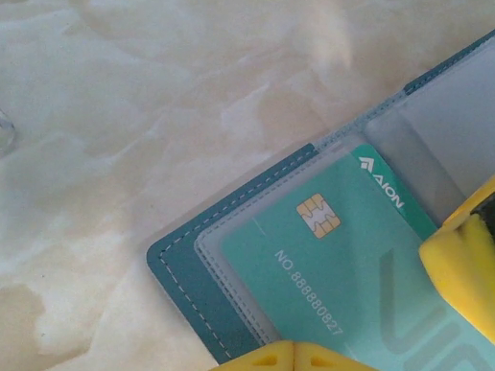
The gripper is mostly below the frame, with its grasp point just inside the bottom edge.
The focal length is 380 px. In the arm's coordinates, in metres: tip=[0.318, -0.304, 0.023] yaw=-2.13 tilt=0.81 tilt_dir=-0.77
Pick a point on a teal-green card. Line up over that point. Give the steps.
Teal-green card: at (345, 279)
Going straight down, the gripper lands at: (287, 361)
Offset right in the picture: about 0.015 m
Offset up in the picture: about 0.021 m
Picture right, in the arm's axes = (cos(yaw), sin(yaw)) = (cos(-2.13), sin(-2.13)) = (-0.531, -0.848)
Picture up, in the arm's axes = (-sin(yaw), cos(yaw)) = (0.848, -0.531)
Move = offset right * picture right + offset up * picture up = 0.015 * (-0.531, -0.848) + 0.021 * (0.848, -0.531) = (0.010, -0.024) m
Goal = tip + move = (0.318, -0.304) + (0.010, -0.024) = (0.328, -0.328) m
Length of the move = sqrt(0.010^2 + (-0.024)^2) = 0.026 m
Already lined up (within 0.02 m)? 0.026 >= 0.02, so no
